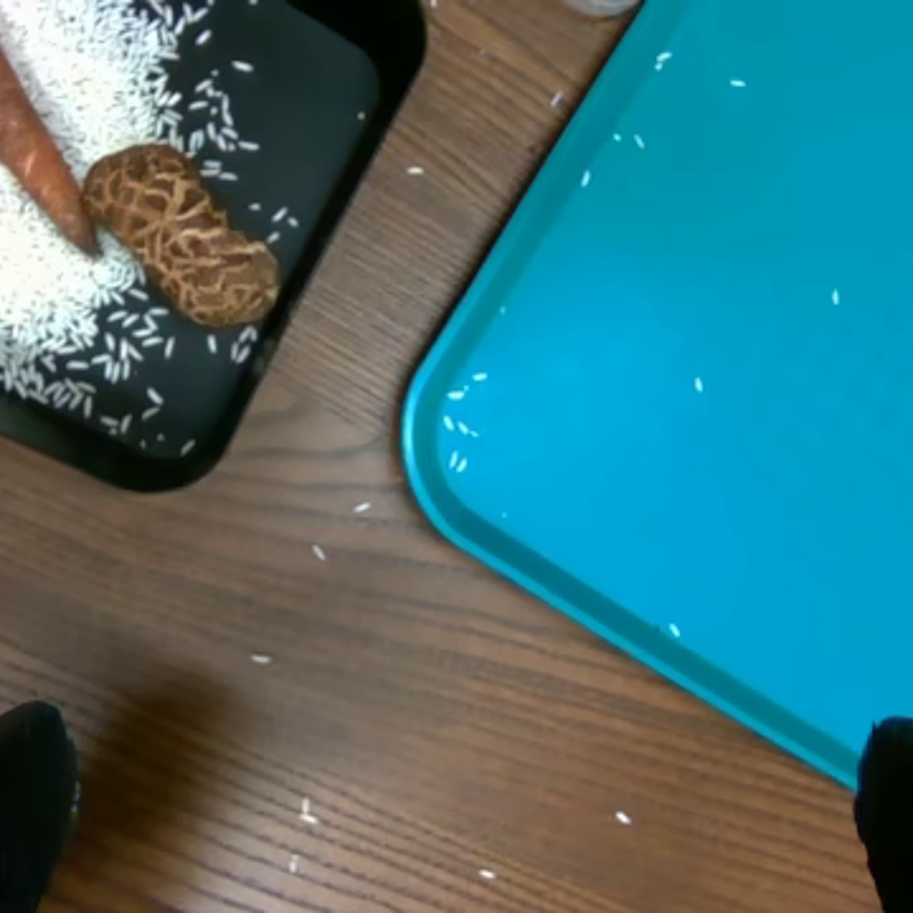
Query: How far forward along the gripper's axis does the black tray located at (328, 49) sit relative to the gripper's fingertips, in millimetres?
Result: Approximately 261 millimetres
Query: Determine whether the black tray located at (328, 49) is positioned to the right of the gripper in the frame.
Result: Nope
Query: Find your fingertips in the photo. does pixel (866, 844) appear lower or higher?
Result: Lower
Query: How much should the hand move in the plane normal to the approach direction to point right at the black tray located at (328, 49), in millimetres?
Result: 51 millimetres to the left, 75 millimetres up
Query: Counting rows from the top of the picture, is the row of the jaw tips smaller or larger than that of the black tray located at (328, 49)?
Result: Larger
